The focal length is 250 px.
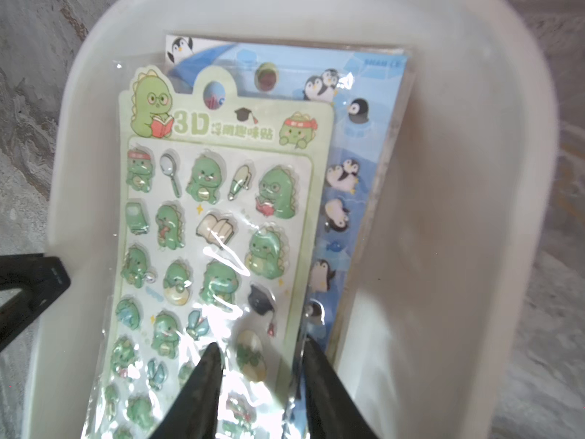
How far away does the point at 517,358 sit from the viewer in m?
0.12

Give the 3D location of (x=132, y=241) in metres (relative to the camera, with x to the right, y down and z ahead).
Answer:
(-0.073, 0.010, 0.105)

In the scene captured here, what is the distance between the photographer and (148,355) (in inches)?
4.19

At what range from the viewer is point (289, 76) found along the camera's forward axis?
89mm

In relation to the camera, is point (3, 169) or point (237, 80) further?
point (3, 169)

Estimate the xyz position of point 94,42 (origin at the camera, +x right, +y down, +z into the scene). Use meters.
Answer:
(-0.080, -0.066, 0.090)

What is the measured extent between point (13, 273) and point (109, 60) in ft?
0.30

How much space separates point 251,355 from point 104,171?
10.6 cm

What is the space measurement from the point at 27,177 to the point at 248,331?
25.5 centimetres

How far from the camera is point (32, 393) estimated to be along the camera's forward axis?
0.10 m

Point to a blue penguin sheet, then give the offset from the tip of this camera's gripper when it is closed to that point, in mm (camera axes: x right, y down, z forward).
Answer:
(353, 160), offset (30, -69, -6)

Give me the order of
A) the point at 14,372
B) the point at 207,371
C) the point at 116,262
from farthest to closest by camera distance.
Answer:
the point at 14,372 > the point at 116,262 > the point at 207,371

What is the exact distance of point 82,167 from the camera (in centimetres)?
10.3

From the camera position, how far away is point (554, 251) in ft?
0.38

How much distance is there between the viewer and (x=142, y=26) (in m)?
0.09

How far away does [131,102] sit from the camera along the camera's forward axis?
0.10 m

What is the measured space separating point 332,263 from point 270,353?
4.1cm

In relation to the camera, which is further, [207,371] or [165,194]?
[165,194]

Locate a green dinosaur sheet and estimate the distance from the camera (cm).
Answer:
[216,212], 9.6 cm
